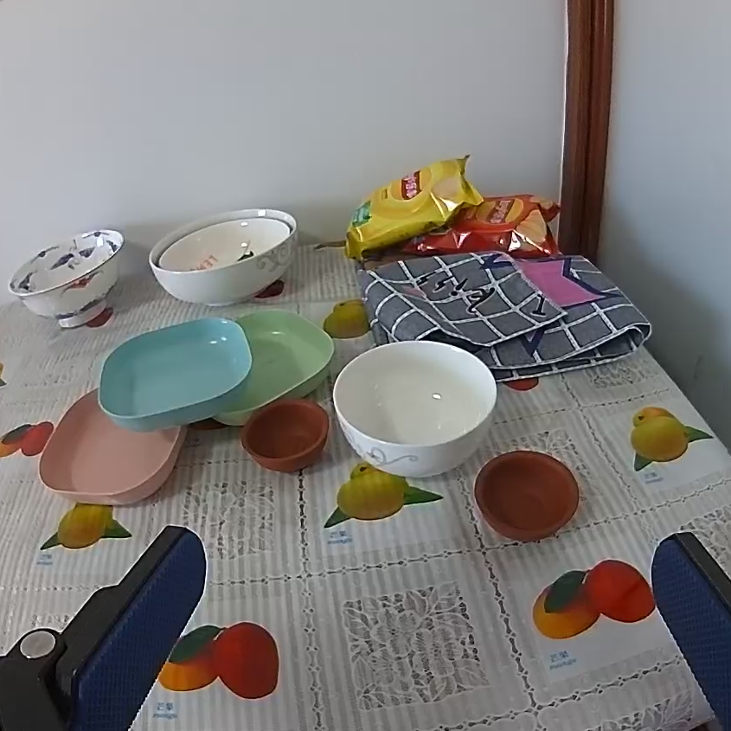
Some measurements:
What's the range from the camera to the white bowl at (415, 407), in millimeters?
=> About 440 mm
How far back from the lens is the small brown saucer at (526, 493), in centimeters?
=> About 36.8 cm
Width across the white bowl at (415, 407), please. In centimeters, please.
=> About 11.7 cm
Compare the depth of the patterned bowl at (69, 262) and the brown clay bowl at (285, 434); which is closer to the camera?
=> The brown clay bowl
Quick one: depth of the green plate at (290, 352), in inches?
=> About 20.9 in
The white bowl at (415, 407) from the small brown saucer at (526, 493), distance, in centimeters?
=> About 12.2 cm
